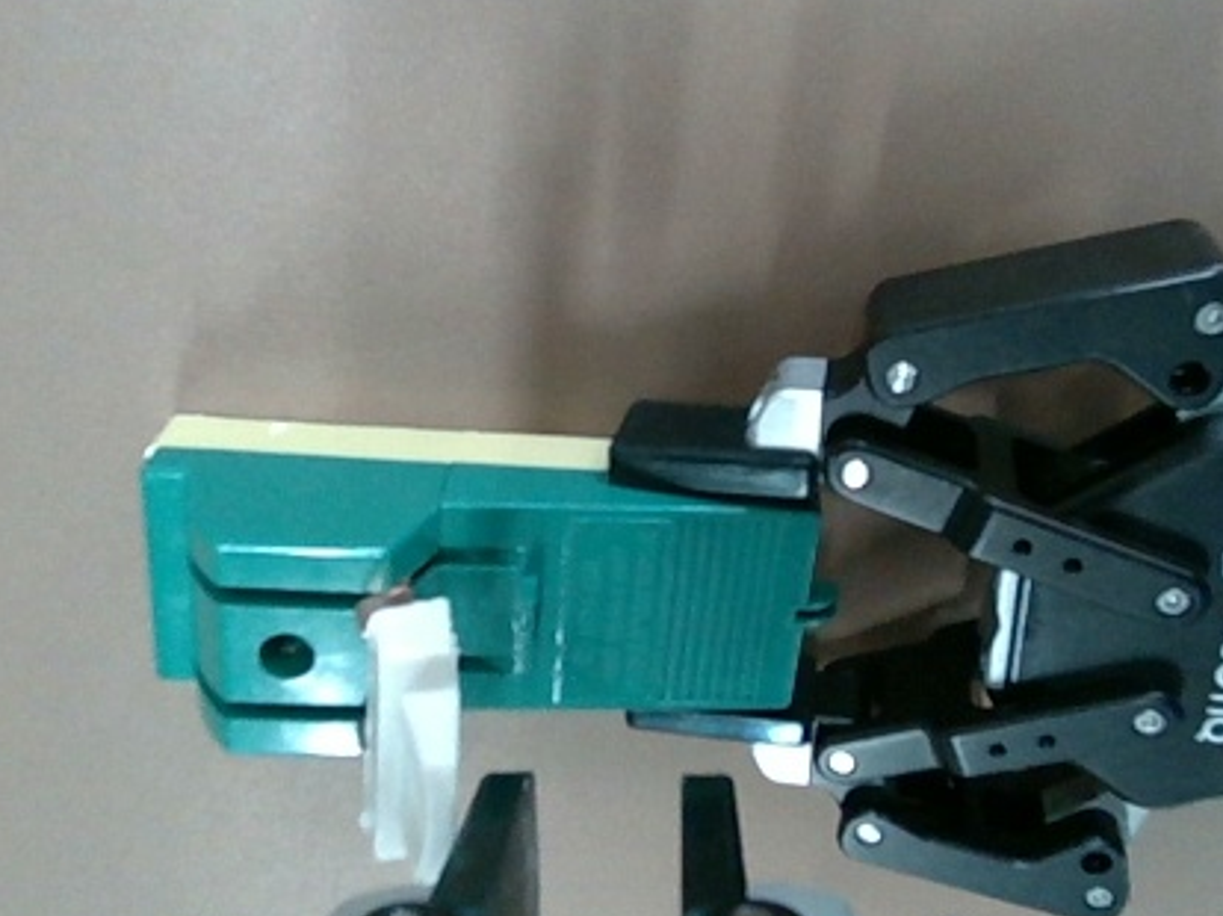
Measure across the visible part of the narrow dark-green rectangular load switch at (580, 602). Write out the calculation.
True size: about 11.9 cm
Edge pixels: (152, 579), (818, 616)
Size in pixels = sqrt((818 - 152)^2 + (616 - 579)^2) = 667 px
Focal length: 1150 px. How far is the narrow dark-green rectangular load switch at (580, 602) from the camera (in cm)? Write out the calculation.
Depth = focal length * true size / size in pixels = 1150 * 11.9 / 667 = 20.5 cm
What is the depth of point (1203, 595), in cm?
18.8
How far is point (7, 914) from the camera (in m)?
0.255
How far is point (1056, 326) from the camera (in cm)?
17.5
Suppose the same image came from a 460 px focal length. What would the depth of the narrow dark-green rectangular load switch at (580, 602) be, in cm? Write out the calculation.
Depth = focal length * true size / size in pixels = 460 * 11.9 / 667 = 8.2 cm
